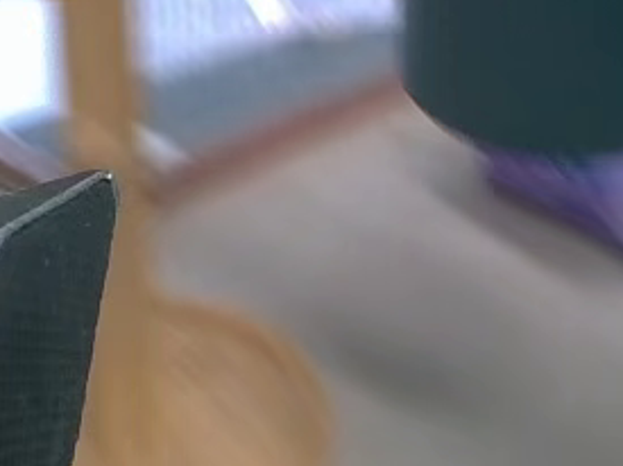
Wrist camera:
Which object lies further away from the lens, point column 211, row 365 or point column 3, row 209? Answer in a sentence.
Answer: Seen from the camera, of point column 211, row 365 and point column 3, row 209 the further one is point column 211, row 365.
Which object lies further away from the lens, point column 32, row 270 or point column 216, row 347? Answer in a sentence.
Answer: Seen from the camera, of point column 32, row 270 and point column 216, row 347 the further one is point column 216, row 347.
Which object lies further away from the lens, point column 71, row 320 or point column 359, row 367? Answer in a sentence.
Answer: Seen from the camera, of point column 71, row 320 and point column 359, row 367 the further one is point column 359, row 367.
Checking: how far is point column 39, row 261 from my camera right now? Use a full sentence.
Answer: The camera's distance to point column 39, row 261 comes out to 8.1 cm.
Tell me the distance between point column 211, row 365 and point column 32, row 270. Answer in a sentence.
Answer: distance from point column 211, row 365 to point column 32, row 270 is roughly 23.9 cm
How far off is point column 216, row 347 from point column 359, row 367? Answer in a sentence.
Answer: The distance of point column 359, row 367 from point column 216, row 347 is about 5.2 cm.
